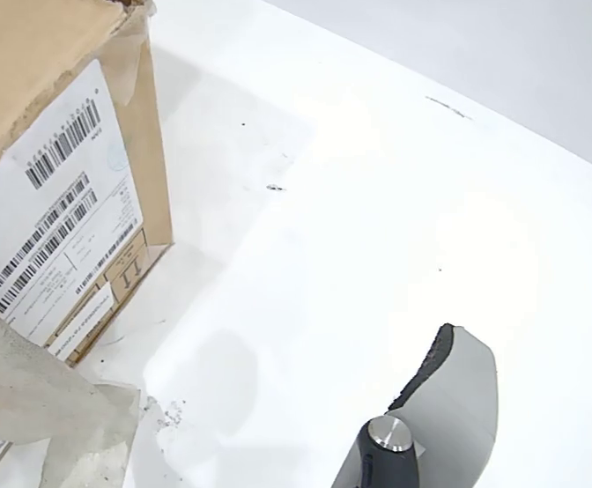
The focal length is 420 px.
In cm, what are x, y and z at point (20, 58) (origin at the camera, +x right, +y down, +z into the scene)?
(-8.0, -5.5, 11.8)

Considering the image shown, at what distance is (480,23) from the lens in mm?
1507

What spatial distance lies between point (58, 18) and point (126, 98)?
31 millimetres

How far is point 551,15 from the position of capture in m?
1.59

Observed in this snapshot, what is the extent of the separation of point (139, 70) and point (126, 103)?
1.2 centimetres

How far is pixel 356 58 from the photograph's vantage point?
0.37m

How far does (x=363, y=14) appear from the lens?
4.712 ft

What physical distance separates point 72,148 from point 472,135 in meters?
0.30

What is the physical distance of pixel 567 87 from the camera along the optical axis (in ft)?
4.77

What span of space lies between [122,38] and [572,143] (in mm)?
1476

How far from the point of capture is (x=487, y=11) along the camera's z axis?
1541 millimetres

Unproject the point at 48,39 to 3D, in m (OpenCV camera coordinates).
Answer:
(-0.073, -0.061, 0.122)

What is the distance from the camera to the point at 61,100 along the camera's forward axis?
0.392 feet

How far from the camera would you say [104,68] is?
0.425 feet

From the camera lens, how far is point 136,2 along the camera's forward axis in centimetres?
13.2

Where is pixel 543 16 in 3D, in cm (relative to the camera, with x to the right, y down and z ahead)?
(77.0, -71.3, 157.9)
